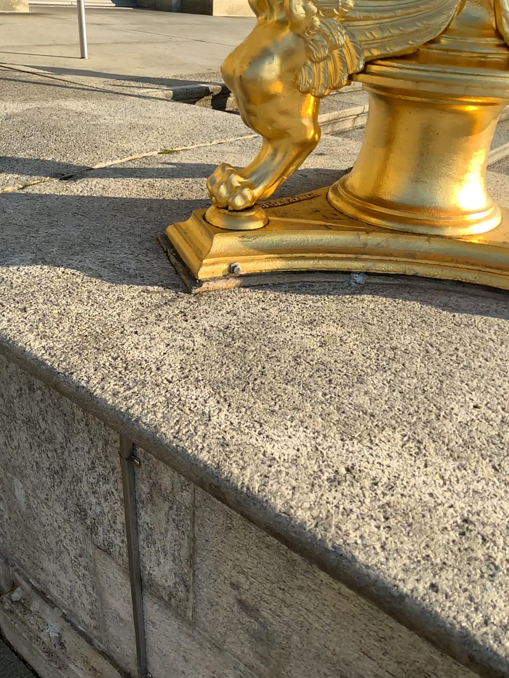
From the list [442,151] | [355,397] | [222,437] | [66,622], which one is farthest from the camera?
[66,622]

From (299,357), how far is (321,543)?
0.28 metres

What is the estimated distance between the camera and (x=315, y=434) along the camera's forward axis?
62 cm

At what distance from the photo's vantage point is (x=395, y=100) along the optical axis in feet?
3.02

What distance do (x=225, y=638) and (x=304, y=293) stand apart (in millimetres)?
590

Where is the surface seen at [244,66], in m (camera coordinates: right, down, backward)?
(-0.01, -0.39, -0.82)

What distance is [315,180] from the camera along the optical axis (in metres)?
1.46

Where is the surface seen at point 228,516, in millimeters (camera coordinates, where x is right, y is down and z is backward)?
(-36, 263, -800)

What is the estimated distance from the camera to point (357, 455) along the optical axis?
1.94ft

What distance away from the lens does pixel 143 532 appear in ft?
3.23

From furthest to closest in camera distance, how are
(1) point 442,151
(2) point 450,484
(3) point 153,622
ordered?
(3) point 153,622
(1) point 442,151
(2) point 450,484

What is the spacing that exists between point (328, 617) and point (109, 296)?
542 mm

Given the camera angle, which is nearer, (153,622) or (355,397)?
(355,397)

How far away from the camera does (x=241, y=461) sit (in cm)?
58

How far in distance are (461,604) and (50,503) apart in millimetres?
970

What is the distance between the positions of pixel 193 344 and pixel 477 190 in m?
0.57

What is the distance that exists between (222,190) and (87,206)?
1.22 ft

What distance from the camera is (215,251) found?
0.89m

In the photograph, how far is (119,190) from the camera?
1.23 metres

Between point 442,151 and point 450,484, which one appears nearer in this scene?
point 450,484

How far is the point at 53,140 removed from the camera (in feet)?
5.06

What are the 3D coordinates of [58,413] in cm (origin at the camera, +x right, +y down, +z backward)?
(-35, 15, -100)

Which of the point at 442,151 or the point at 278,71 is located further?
the point at 442,151
